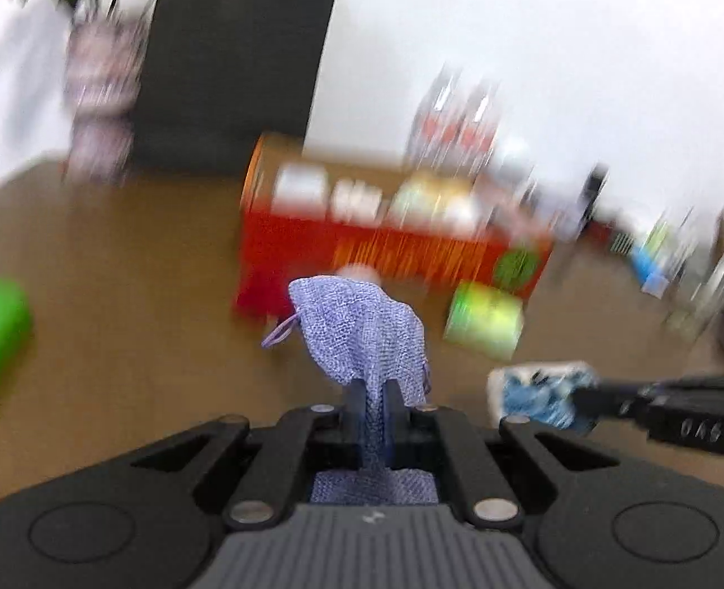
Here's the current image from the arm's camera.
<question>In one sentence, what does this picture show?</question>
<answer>A black two-jawed gripper is pinching a purple cloth item over a brown table with a red box of items behind it.</answer>
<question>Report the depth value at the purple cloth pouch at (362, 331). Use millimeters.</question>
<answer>149 mm.</answer>
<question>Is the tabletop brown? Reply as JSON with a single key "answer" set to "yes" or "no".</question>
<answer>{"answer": "yes"}</answer>
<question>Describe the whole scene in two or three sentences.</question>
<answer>A black gripper holds a piece of purple fabric above a brown table. Behind it, blurred by motion, are a red box filled with assorted items, a yellow-green object and clear bottles with red labels. A pale wall and a dark panel fill the background.</answer>
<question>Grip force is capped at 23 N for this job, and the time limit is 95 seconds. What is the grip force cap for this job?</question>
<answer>The grip force is capped at 23 N.</answer>
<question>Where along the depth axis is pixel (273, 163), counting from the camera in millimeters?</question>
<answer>547 mm.</answer>
